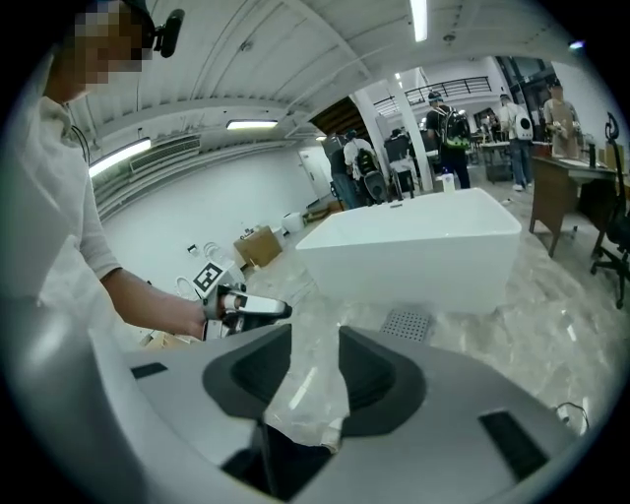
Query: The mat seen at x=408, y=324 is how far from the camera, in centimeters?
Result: 82.6
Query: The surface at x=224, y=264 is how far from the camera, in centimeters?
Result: 261.1
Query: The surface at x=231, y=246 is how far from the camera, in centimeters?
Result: 309.5
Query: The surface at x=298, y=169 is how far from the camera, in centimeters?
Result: 478.8
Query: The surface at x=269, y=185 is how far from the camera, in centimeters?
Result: 389.1
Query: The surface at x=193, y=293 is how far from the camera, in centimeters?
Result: 215.5
